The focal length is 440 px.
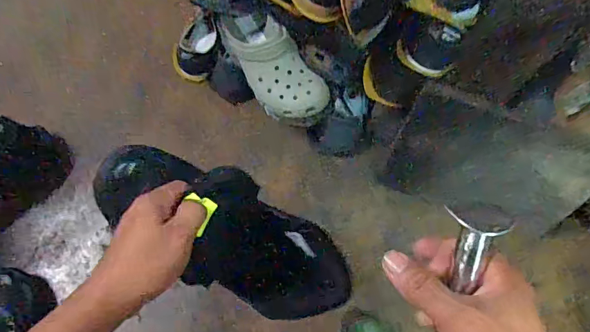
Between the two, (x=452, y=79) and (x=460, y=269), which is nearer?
(x=460, y=269)

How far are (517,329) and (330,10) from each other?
22.03 inches

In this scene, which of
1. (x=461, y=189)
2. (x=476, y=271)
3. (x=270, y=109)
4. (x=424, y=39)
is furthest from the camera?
(x=270, y=109)

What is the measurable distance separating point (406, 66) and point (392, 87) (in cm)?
4.9

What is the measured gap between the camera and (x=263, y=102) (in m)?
0.800

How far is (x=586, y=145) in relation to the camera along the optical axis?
0.647 meters

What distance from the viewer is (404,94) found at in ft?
2.309

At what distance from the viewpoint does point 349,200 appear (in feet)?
2.729

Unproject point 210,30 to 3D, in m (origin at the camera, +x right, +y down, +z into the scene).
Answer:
(-0.166, -0.267, 0.868)

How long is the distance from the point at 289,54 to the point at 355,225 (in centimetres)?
33.6

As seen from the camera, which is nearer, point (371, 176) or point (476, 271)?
point (476, 271)

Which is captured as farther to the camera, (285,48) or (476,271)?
(285,48)

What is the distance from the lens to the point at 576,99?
2.027 feet

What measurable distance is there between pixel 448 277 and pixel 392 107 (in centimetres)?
47.0

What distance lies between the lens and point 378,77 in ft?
2.366

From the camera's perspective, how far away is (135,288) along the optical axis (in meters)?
0.352

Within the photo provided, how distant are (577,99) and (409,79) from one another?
23.2cm

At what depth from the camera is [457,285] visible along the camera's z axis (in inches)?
11.57

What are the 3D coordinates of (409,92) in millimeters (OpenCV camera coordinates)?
(182, -117, 698)

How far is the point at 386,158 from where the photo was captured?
78.7 cm

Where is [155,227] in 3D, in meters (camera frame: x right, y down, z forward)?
(-0.117, 0.052, 0.371)

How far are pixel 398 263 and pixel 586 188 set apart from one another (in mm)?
551

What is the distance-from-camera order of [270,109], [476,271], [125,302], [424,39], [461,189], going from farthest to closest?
[270,109]
[461,189]
[424,39]
[125,302]
[476,271]
